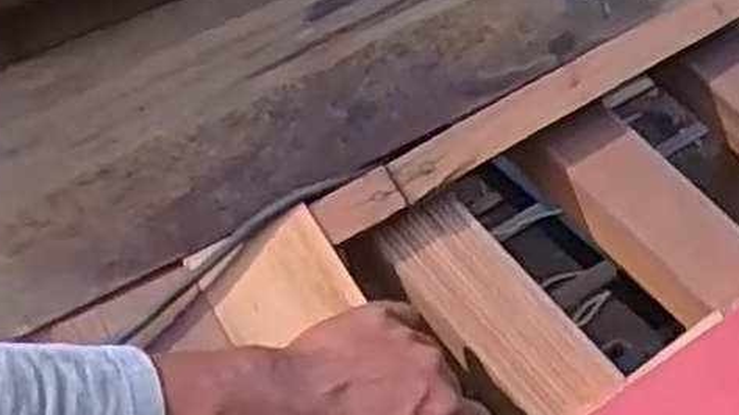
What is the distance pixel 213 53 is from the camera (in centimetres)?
60.1

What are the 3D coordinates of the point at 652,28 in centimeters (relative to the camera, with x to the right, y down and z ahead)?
(20.6, -13.1, 69.7)

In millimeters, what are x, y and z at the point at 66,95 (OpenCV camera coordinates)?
(-181, -67, 576)

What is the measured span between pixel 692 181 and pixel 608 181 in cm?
7.0

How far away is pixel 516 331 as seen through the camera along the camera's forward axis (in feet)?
2.065

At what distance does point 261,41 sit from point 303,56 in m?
0.029

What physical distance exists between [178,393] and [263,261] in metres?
0.110

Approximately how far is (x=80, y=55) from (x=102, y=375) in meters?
0.225

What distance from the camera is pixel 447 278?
2.043ft

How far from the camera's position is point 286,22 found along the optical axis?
0.621m

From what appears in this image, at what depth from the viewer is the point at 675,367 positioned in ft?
1.934

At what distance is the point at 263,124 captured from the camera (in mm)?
580

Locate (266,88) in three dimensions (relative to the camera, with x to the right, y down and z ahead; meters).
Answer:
(-0.064, -0.074, 0.596)

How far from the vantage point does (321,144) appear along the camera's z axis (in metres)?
0.606

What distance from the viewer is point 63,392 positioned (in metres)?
0.434

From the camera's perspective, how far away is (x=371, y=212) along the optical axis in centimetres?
60.1

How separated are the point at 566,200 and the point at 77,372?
360 millimetres

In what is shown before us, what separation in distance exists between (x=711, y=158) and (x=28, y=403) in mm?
497
